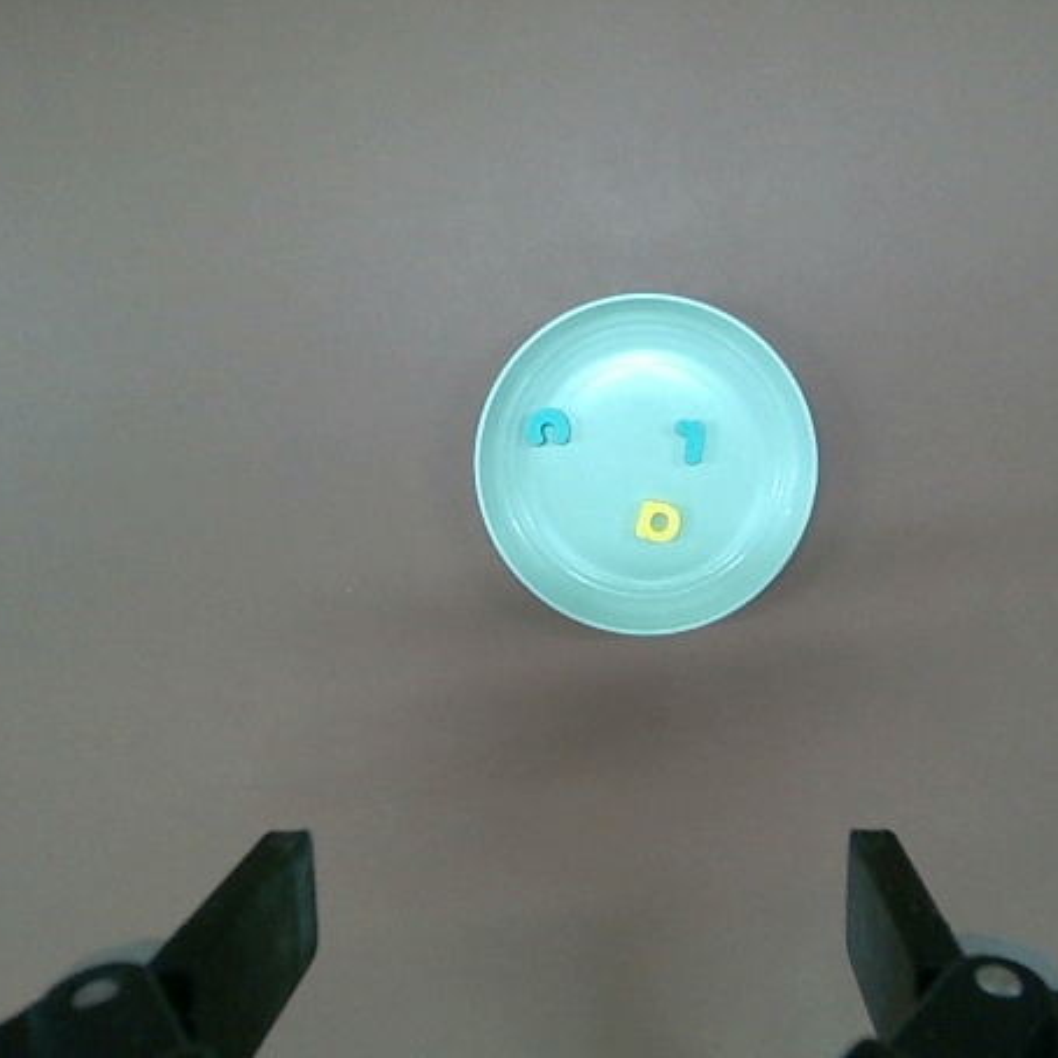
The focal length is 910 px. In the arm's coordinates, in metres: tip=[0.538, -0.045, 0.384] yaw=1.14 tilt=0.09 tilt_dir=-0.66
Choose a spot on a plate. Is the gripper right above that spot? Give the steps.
Plate: pixel (646, 462)
Going straight down, the gripper lands at: (637, 500)
Offset right in the image ≈ 0.006 m
Offset up in the image ≈ 0.023 m
Image right, in the arm's axes = (cos(yaw), sin(yaw)) = (cos(1.14), sin(1.14)) = (0.418, 0.909)
Image up, in the arm's axes = (-sin(yaw), cos(yaw)) = (-0.909, 0.418)
Move = offset right × image right + offset up × image up = 0.006 × (0.418, 0.909) + 0.023 × (-0.909, 0.418) = (-0.018, 0.015) m
Goal = tip + move = (0.538, -0.045) + (-0.018, 0.015) = (0.520, -0.030) m
Length of the move = √((-0.018)² + 0.015²) = 0.023 m
Lined up (within 0.02 m)? 0.023 ≥ 0.02, so no
